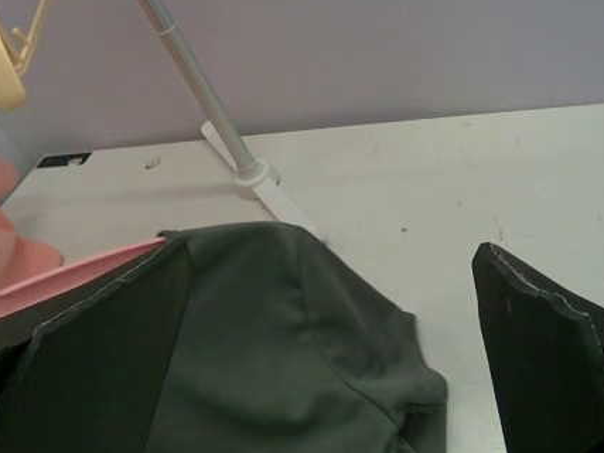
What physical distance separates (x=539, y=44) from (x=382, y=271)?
0.354 meters

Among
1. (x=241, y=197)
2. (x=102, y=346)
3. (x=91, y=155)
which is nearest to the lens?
(x=102, y=346)

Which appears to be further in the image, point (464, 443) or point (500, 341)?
point (464, 443)

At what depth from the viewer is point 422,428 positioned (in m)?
0.479

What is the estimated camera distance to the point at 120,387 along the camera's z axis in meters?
0.113

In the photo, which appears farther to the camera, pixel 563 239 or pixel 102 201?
pixel 102 201

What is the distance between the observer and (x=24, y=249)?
0.799 m

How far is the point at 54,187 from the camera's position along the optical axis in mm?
975

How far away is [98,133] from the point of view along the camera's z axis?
1.002 m

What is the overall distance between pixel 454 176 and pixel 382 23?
22.1 cm

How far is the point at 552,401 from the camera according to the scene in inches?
3.68

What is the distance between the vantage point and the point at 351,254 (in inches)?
25.68

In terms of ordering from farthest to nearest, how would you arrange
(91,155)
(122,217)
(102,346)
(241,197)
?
(91,155) → (122,217) → (241,197) → (102,346)

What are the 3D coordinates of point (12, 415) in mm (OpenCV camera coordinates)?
(-38, 25, 79)

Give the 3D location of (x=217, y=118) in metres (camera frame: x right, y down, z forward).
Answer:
(-0.106, -0.137, 0.705)

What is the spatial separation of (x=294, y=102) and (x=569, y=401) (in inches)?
30.89

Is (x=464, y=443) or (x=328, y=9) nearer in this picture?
(x=464, y=443)

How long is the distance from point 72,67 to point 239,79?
28.1 centimetres

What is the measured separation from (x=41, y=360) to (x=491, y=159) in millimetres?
673

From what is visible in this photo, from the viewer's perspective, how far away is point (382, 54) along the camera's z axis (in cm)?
73.6

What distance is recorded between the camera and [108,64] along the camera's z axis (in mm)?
877

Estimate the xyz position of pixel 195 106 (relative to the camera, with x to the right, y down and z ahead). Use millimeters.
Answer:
(-168, -192, 896)

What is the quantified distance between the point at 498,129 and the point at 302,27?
11.80 inches
